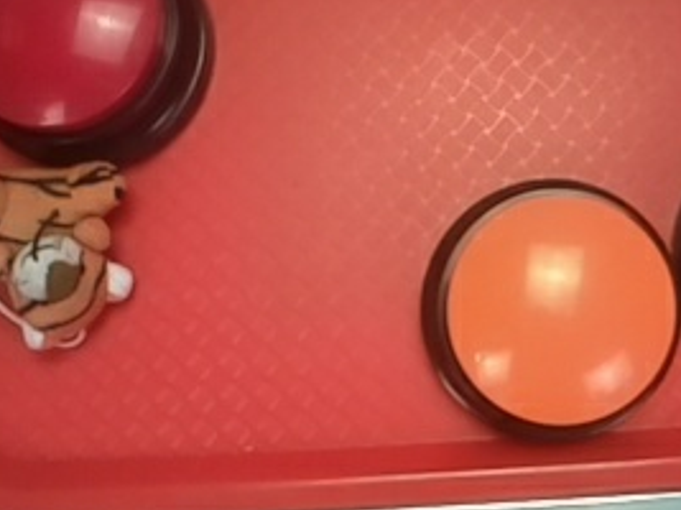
Input: I'd like to know the distance between pixel (57, 52) and pixel (312, 57). [mm] A rough figure will do.
Output: Best guess: 84mm.
Input: what depth is pixel (235, 126) at
[mm] A rough figure will do.
Output: 309mm from the camera.
Input: Camera distance of pixel (57, 52)? [mm] A rough figure will do.
Output: Looks like 284mm.
Input: Along the viewing direction, how far away is pixel (312, 57)? [mm] A rough figure will do.
Output: It's about 308mm away.
Input: Estimate how far pixel (302, 345) lies from pixel (200, 87) in the physical scene. [mm] A rough figure will do.
Output: Around 97mm, point to point.
Input: does pixel (302, 345) exceed 190mm in distance from the camera
Output: Yes.
Input: dist pixel (235, 126) to pixel (14, 368)? [mm] A rough figure will do.
Output: The distance is about 117mm.
Input: does pixel (200, 87) exceed 800mm in distance from the camera
Output: No.
